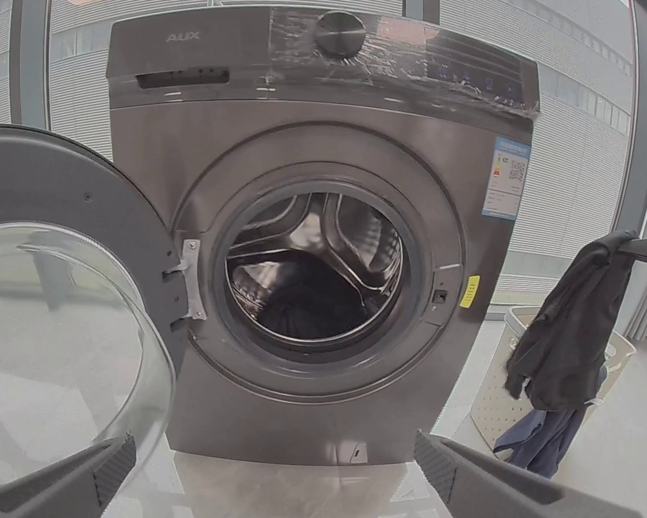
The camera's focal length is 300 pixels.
> What depth would a depth sensor at the camera report for the point at (435, 45)?
About 33.1 centimeters.
> How distant is the point at (225, 126) from the point at (435, 45)?
About 28.3 centimeters.
> How far would I have to move to get from the point at (489, 335) to the point at (468, 288) in a straight line?
About 102.6 centimeters.
> Could you estimate how far the point at (35, 188) is from the camera?
About 17.8 centimeters.
> If you stretched a string from the point at (327, 61) straight to the point at (35, 188), how long would it be?
About 33.2 centimeters.
